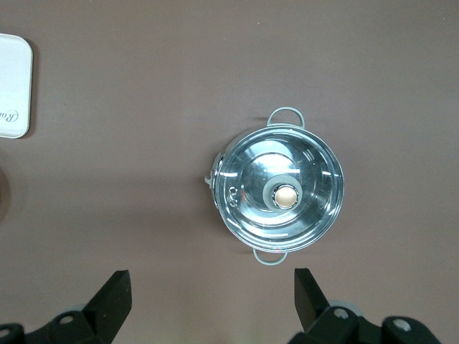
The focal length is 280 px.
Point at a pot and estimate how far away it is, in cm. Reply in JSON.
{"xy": [275, 180], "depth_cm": 48.8}
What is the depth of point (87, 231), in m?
0.657
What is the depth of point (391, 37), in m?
0.615
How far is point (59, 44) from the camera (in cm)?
60.5
